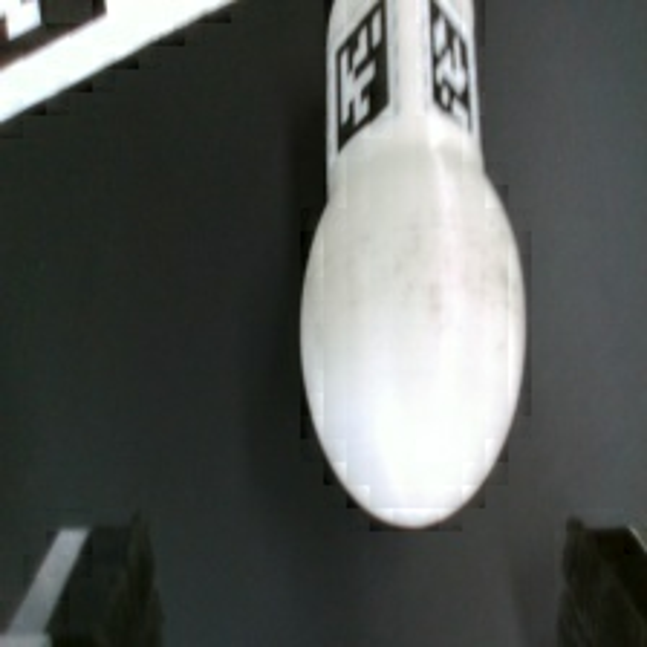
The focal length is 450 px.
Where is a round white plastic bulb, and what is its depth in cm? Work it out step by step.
Location: (414, 310)
Endpoints: (310, 264), (518, 264)
Size in pixels = 518 - 310 = 208 px
Actual size ~ 5.1 cm
Depth = focal length * actual size / size in pixels = 450 * 5.1 / 208 = 11.0 cm
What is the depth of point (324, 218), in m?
0.121
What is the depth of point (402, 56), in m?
0.120
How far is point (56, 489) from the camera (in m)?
0.155
